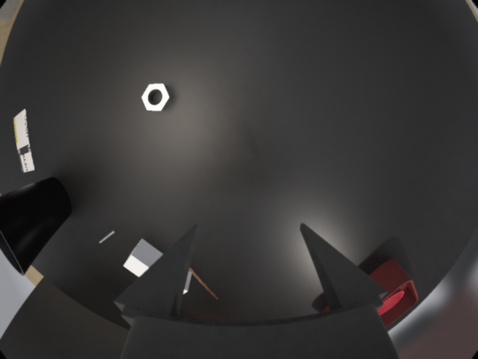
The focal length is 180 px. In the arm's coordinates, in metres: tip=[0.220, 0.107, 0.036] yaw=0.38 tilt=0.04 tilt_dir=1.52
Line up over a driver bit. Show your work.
Driver bit: at (203, 283)
Spot straight below the gripper: (246, 202)
Error right in the image ≈ -0.049 m
Error up in the image ≈ -0.110 m
Image right, in the arm's axes = (cos(yaw), sin(yaw)) = (cos(0.38), sin(0.38)) = (0.929, 0.371)
Image up, in the arm's axes = (-sin(yaw), cos(yaw)) = (-0.371, 0.929)
Move = error right * image right + error up * image up = -0.049 * (0.929, 0.371) + (-0.110) * (-0.371, 0.929) = (-0.005, -0.120) m
Goal = tip + move = (0.220, 0.107) + (-0.005, -0.120) = (0.215, -0.013) m
Distance to move = sqrt((-0.005)^2 + (-0.120)^2) = 0.120 m
Lined up already (within 0.02 m)? 0.120 >= 0.02, so no
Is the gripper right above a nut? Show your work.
Nut: at (150, 96)
Spot straight below the gripper: (246, 202)
Error right in the image ≈ -0.074 m
Error up in the image ≈ 0.089 m
Image right, in the arm's axes = (cos(yaw), sin(yaw)) = (cos(0.38), sin(0.38)) = (0.929, 0.371)
Image up, in the arm's axes = (-sin(yaw), cos(yaw)) = (-0.371, 0.929)
Move = error right * image right + error up * image up = -0.074 * (0.929, 0.371) + 0.089 * (-0.371, 0.929) = (-0.102, 0.055) m
Goal = tip + move = (0.220, 0.107) + (-0.102, 0.055) = (0.118, 0.162) m
Distance to move = sqrt((-0.102)^2 + 0.055^2) = 0.116 m
Lined up (within 0.02 m)? 0.116 >= 0.02, so no
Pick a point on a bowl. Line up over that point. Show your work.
Bowl: at (390, 301)
Spot straight below the gripper: (246, 202)
Error right in the image ≈ 0.318 m
Error up in the image ≈ -0.251 m
Image right, in the arm's axes = (cos(yaw), sin(yaw)) = (cos(0.38), sin(0.38)) = (0.929, 0.371)
Image up, in the arm's axes = (-sin(yaw), cos(yaw)) = (-0.371, 0.929)
Move = error right * image right + error up * image up = 0.318 * (0.929, 0.371) + (-0.251) * (-0.371, 0.929) = (0.389, -0.115) m
Goal = tip + move = (0.220, 0.107) + (0.389, -0.115) = (0.609, -0.008) m
Distance to move = sqrt(0.389^2 + (-0.115)^2) = 0.406 m
Lined up already (within 0.02 m)? 0.406 >= 0.02, so no
